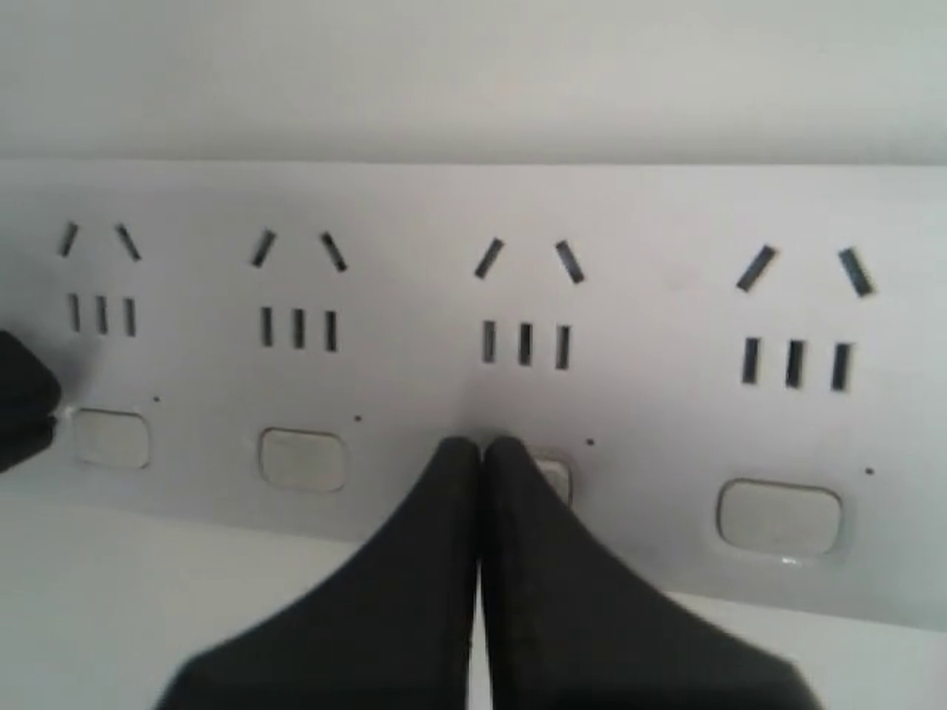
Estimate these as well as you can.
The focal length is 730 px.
Operator: sideways move needed to align with the power strip at (688, 332), in mm?
Robot: 32 to the right
